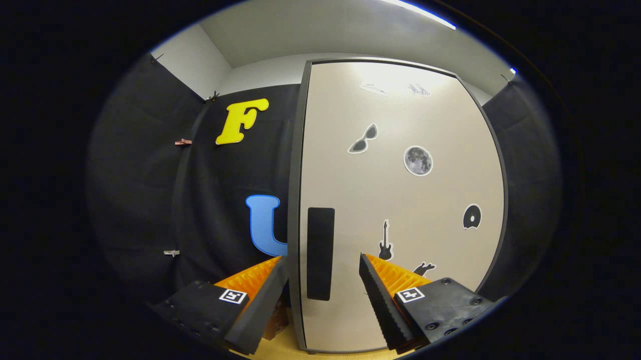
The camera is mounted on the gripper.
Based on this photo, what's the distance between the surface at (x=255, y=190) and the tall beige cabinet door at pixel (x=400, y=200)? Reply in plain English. A string stretched from the surface at (x=255, y=190) to the tall beige cabinet door at pixel (x=400, y=200) would measure 63.1 cm.
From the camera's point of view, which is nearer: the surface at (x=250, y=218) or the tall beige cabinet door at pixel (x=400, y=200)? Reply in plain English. Of the surface at (x=250, y=218) and the tall beige cabinet door at pixel (x=400, y=200), the camera is closer to the tall beige cabinet door at pixel (x=400, y=200).
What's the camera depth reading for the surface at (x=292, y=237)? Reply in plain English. The camera is separated from the surface at (x=292, y=237) by 20.7 cm.
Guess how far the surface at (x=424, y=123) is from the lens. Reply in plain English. From the viewpoint of this photo, the surface at (x=424, y=123) is 20.1 cm away.
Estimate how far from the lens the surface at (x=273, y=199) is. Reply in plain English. Measured from the camera, the surface at (x=273, y=199) is 66.5 cm away.
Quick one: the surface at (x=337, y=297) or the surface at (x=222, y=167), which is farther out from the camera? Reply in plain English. Looking at the surface at (x=222, y=167) and the surface at (x=337, y=297), the one further back is the surface at (x=222, y=167).
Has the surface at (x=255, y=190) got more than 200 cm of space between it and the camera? No.
